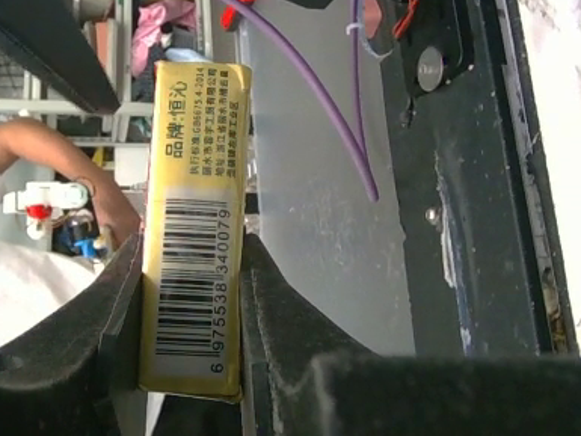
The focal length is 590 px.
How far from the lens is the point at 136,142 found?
232.6 cm

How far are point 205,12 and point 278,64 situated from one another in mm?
1470

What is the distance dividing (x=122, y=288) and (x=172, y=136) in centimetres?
3.1

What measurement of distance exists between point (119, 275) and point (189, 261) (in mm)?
13

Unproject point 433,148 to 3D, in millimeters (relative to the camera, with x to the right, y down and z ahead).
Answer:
(98, -49, 420)

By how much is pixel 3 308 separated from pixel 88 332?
1021mm

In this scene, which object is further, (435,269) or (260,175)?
(260,175)

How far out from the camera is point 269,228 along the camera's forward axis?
80.5 centimetres

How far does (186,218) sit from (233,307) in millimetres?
23

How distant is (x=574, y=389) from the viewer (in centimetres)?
3.5

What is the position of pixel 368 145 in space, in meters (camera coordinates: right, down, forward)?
(0.066, -0.063, 0.512)

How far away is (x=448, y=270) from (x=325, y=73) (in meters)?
0.268

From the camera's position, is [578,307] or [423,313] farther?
[423,313]

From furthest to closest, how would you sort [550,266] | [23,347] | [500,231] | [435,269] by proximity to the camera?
[435,269], [500,231], [550,266], [23,347]

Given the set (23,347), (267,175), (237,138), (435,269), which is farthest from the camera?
(267,175)

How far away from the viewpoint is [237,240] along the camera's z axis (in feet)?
0.369

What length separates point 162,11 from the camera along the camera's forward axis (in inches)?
81.02

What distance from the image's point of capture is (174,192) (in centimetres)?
11.1

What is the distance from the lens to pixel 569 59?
11.99 inches

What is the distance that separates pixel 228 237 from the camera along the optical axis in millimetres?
112

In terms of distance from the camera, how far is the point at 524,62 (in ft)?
1.132

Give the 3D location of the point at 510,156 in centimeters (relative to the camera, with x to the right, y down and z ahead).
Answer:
(12.7, -3.7, 35.7)

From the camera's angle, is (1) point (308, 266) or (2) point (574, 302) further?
(1) point (308, 266)
